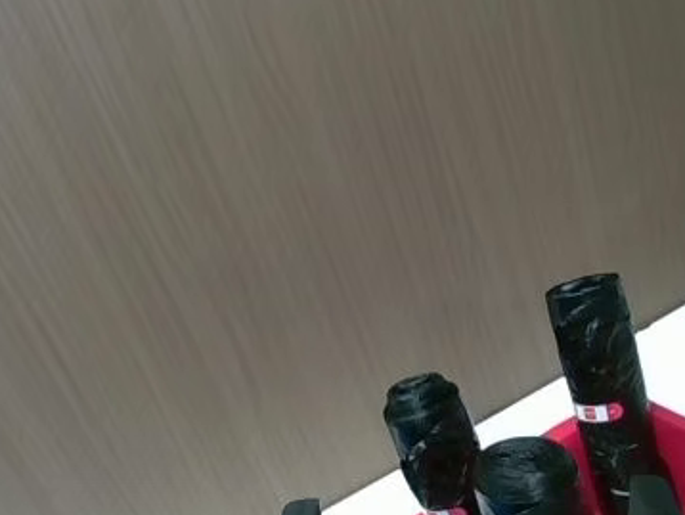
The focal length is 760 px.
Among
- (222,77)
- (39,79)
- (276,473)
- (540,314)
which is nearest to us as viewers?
(39,79)

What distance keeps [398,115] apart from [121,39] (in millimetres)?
198

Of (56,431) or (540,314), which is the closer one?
(56,431)

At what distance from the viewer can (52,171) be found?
504 millimetres

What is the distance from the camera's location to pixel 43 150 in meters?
0.501

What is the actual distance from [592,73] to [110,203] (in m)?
0.395

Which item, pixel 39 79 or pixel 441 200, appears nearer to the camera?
pixel 39 79

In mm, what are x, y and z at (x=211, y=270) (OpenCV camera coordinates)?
(-90, 10, 547)

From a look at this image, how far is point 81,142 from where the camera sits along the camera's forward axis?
1.664ft

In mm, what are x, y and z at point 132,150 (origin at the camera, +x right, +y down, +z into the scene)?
(-135, -70, 517)

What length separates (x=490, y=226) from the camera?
2.015 feet

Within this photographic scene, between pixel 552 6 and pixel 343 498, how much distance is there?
43.3cm

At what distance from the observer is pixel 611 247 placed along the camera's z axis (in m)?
0.659

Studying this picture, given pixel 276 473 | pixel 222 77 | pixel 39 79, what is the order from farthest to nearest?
pixel 276 473
pixel 222 77
pixel 39 79

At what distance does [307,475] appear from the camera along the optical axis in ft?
1.965

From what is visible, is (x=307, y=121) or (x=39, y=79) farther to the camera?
(x=307, y=121)

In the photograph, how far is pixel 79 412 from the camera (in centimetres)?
53.5

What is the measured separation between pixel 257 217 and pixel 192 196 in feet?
0.154

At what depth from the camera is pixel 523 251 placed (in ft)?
2.064

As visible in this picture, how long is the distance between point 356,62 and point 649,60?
0.898 ft

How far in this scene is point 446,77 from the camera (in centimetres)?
57.8

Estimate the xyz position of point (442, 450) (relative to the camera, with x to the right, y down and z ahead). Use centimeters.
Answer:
(5.1, 9.8, 37.8)

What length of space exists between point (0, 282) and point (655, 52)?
54.3cm
